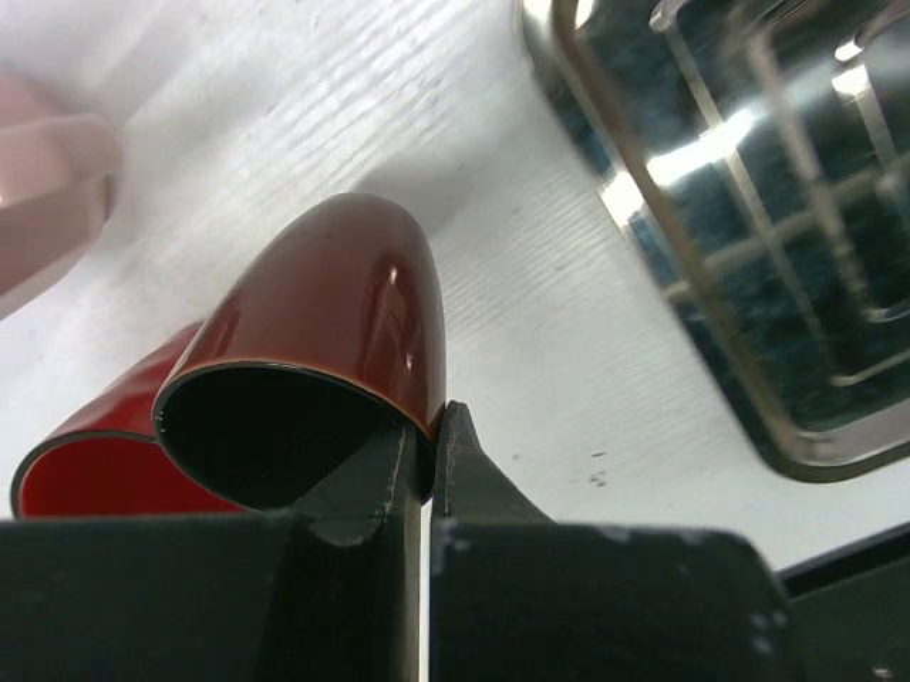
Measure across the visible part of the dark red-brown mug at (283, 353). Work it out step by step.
Real span ~ 6.4 cm
Edges: (178, 364), (442, 337)
Apparent span = sqrt((442 - 178)**2 + (364 - 337)**2) = 265 px
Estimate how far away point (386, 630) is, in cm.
6.1
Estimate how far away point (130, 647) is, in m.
0.03
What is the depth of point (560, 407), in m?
0.25
